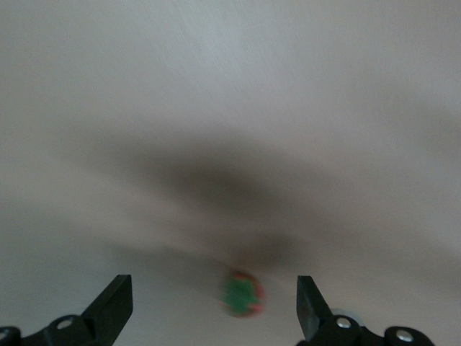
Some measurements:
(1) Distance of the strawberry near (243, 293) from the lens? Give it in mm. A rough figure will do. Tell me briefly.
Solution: Roughly 225 mm.
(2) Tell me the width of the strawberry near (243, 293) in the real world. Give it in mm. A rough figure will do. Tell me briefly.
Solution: 33 mm
